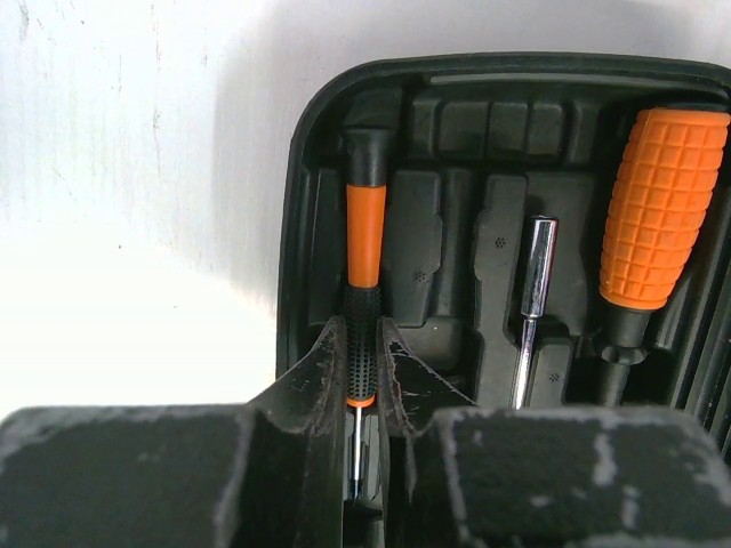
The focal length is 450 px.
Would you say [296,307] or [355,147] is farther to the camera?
[296,307]

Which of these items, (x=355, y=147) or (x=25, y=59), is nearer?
(x=355, y=147)

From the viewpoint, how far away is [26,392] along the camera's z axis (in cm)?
17.4

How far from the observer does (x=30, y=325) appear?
166 millimetres

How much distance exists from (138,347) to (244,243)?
60 millimetres

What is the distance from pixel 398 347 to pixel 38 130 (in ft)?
0.453

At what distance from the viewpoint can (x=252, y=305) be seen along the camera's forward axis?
6.60 inches

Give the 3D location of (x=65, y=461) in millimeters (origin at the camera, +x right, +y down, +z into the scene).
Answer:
(-22, 14, 32)

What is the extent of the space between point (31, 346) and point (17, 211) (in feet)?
0.171

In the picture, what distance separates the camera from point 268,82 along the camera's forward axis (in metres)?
0.145

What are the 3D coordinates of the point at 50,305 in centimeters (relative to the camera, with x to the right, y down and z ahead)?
(-11.8, 1.1, 16.4)

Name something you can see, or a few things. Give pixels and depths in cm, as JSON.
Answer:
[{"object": "screwdriver", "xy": [366, 235], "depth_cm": 12.8}]

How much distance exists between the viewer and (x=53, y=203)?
15.3cm

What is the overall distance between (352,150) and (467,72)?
4.0cm

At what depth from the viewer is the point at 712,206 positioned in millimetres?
141

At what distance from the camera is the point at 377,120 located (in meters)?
0.126

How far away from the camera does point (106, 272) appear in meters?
0.161

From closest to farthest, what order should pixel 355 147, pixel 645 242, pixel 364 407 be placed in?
pixel 355 147 < pixel 645 242 < pixel 364 407
